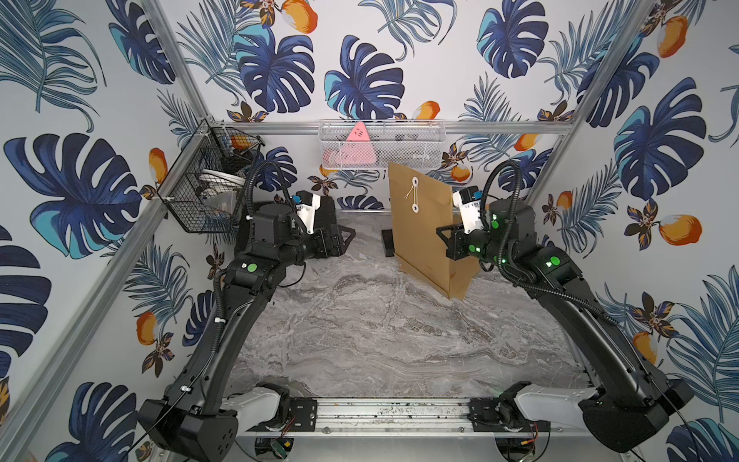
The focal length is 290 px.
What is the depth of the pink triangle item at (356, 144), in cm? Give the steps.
Endpoints: (356, 124), (356, 164)
Real size ≈ 12.0 cm
Apparent size = 164 - 124 = 40 px
Depth = focal length · real size / apparent size = 290 · 12.0 / 40 = 87.0 cm
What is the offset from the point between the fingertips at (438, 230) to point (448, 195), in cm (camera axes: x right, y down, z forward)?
0.2, -6.8, -8.1
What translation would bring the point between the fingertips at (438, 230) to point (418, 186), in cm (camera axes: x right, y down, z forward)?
-4.6, -10.6, 0.3
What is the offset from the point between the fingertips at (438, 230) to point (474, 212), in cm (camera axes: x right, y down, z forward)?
5.0, -3.0, -10.5
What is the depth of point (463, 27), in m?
0.754
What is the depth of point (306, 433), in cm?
73.4
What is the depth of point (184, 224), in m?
0.788
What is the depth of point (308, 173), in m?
1.115
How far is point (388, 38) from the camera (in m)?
0.765
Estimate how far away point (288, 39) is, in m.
0.772
